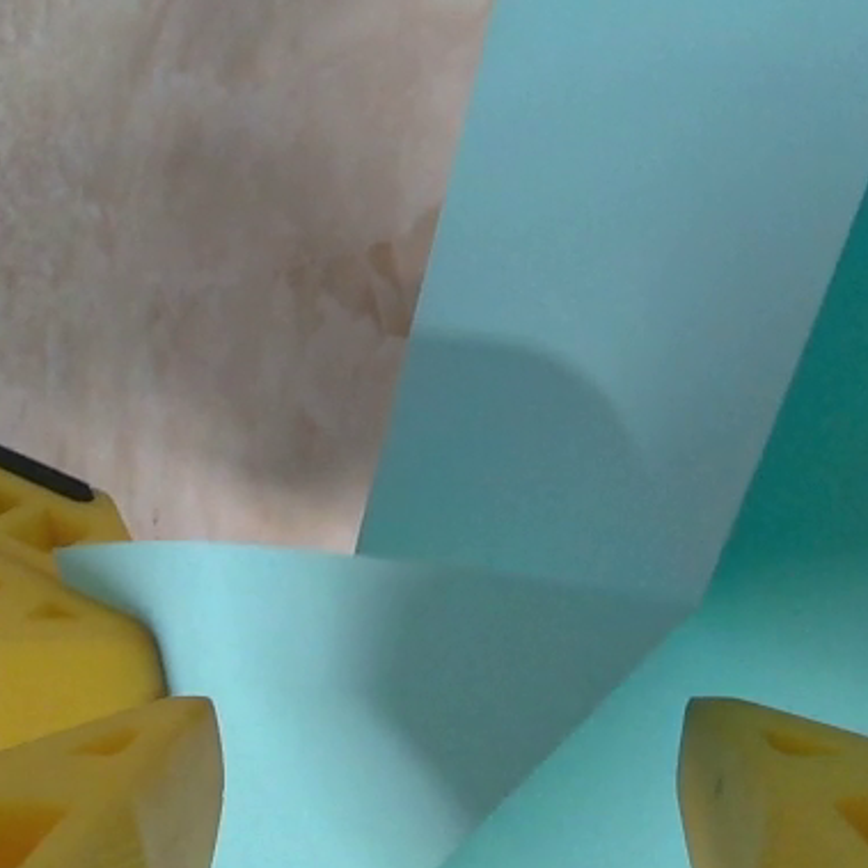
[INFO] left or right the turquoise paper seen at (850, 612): Right.
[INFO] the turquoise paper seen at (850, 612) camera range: 11.0 centimeters.
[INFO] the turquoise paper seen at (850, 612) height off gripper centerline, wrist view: Up: 0.1 centimeters.
